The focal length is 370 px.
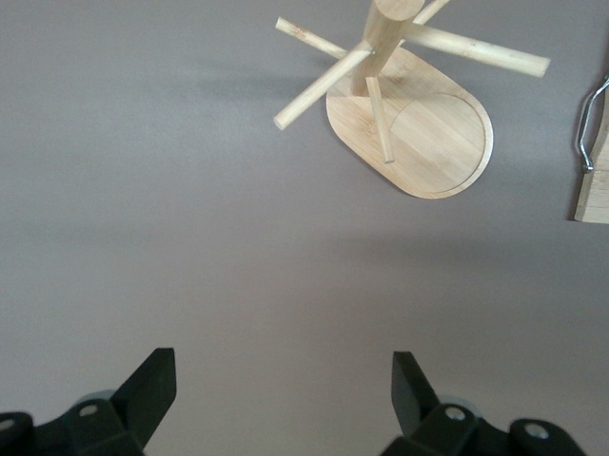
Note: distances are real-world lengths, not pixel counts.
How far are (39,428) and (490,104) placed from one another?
0.51 metres

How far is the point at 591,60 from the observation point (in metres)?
0.43

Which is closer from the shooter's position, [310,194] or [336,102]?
[336,102]

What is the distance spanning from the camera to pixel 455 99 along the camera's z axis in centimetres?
44.1

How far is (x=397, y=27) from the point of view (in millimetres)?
185

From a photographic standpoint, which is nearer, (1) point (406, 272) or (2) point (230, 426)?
(1) point (406, 272)

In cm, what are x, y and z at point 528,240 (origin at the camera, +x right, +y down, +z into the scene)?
(29.2, 1.2, 48.4)

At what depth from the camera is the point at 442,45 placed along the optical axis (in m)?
0.20

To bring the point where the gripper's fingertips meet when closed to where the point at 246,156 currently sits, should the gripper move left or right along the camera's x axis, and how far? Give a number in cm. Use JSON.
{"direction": "left", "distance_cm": 6.8}

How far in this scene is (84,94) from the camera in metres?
0.47

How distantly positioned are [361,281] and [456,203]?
0.16 meters

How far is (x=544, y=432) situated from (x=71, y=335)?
63.5 centimetres

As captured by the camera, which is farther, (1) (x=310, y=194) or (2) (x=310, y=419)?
(2) (x=310, y=419)

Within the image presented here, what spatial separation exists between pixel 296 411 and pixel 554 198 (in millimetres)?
473

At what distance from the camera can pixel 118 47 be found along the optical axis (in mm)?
459

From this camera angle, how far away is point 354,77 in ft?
1.22

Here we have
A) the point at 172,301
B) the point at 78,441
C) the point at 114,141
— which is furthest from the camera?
the point at 172,301

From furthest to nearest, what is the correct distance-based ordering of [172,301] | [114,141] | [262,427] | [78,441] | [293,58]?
[262,427], [172,301], [114,141], [293,58], [78,441]

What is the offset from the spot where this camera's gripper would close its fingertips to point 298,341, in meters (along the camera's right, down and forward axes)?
(-0.003, 0.098, 0.373)

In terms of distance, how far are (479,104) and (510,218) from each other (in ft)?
0.51

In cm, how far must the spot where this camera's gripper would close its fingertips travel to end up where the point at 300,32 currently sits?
27.4

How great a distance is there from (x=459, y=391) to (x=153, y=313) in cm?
46.5

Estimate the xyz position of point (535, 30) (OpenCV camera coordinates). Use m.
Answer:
(0.267, -0.236, 0.429)

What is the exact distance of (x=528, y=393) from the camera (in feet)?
1.76

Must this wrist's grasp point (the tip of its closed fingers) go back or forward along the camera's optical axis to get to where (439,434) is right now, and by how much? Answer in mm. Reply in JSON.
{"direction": "back", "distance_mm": 68}

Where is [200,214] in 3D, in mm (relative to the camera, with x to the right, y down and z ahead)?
(-146, -24, 502)

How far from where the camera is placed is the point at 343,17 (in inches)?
17.22
